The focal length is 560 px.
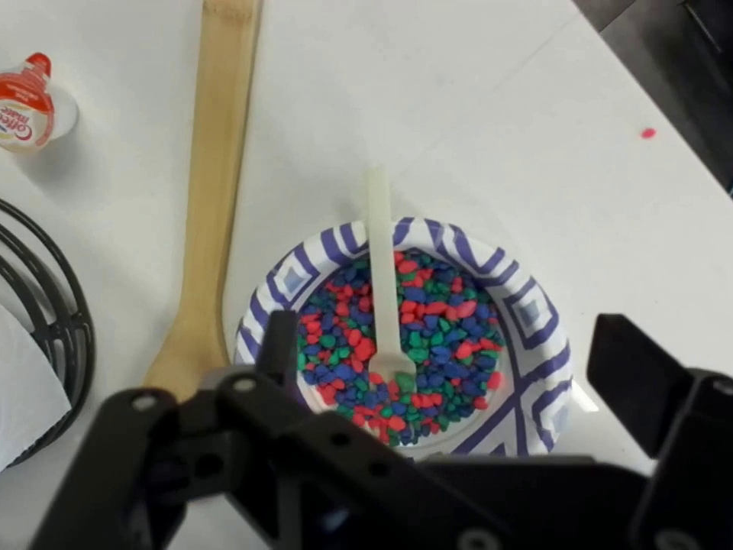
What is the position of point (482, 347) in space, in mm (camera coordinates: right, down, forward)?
(55, 35, 270)

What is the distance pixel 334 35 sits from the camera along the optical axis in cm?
24.7

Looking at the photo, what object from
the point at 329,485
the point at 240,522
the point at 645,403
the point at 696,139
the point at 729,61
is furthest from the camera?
the point at 696,139

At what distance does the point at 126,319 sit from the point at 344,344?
0.390 ft

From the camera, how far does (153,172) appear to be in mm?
271

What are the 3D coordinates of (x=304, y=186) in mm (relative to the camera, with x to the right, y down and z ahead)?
(-30, -42, 265)

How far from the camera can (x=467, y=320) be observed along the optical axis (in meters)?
0.261

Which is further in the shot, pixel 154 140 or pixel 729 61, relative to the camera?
pixel 729 61

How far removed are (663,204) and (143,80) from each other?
0.243 metres

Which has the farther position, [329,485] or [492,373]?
[492,373]

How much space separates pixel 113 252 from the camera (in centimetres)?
28.4

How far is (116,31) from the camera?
10.07 inches

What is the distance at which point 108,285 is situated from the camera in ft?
0.949

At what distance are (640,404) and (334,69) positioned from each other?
18.5 cm

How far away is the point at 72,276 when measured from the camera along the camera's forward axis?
28.8 cm

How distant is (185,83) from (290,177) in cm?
6.5

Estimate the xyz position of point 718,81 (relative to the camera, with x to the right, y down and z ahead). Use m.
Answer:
(0.603, -0.332, 0.996)

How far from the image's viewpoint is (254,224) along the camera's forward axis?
0.273 metres

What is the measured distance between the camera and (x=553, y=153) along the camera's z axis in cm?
25.1

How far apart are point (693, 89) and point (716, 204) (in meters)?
0.910

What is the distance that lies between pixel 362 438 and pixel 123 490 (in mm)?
38

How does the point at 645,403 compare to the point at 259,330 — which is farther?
the point at 259,330

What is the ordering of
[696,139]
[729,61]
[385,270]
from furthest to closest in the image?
[696,139], [729,61], [385,270]
